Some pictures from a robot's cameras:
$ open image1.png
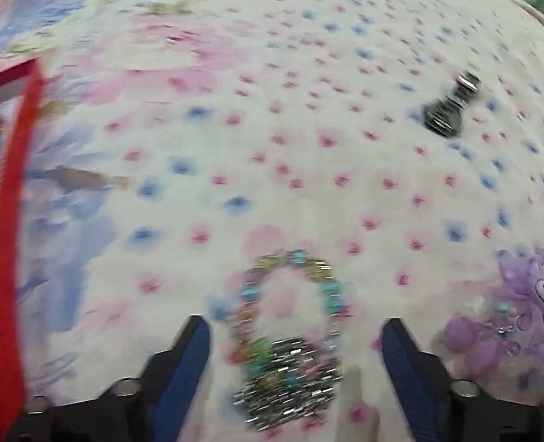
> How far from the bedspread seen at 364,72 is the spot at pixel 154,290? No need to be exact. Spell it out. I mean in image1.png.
nine inches
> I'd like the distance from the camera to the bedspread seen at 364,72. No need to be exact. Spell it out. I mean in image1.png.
ten inches
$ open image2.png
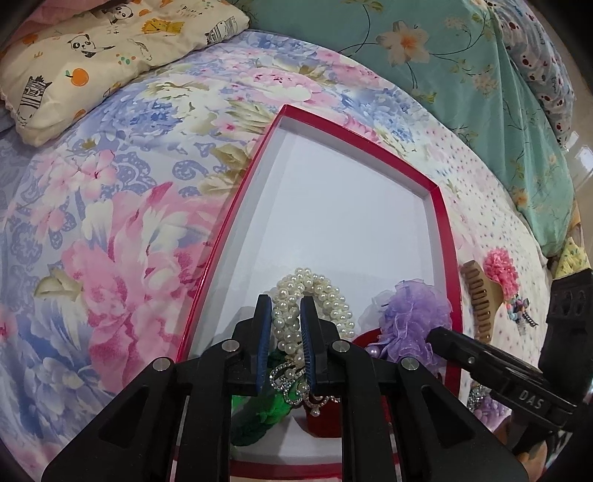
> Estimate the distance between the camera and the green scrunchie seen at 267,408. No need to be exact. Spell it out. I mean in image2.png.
four inches
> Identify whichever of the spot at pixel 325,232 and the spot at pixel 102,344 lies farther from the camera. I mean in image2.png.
the spot at pixel 325,232
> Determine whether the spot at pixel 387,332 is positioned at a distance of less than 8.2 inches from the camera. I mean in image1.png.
yes
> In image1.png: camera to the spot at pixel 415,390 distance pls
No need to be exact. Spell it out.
three inches
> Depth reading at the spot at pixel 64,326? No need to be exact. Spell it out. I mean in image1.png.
five inches
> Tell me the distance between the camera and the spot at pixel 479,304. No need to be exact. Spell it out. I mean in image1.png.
six inches
